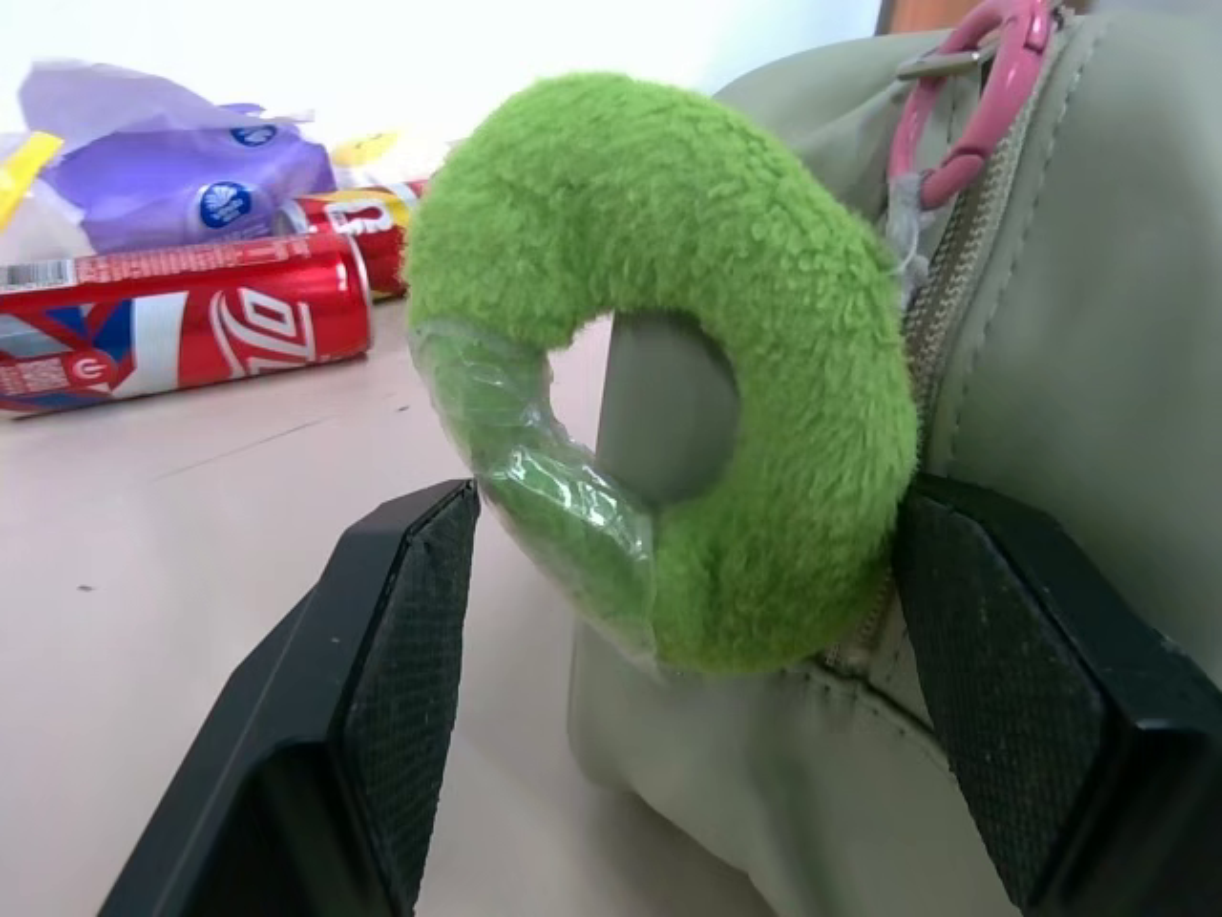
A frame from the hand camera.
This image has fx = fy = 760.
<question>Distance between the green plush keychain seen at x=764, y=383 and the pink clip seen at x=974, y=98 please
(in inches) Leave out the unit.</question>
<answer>1.7</answer>
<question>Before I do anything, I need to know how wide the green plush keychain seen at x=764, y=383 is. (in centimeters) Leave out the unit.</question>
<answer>7.5</answer>
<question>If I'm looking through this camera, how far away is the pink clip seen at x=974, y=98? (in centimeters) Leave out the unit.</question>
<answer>8.9</answer>
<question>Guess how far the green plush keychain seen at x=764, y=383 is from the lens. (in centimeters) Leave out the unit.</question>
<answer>8.9</answer>
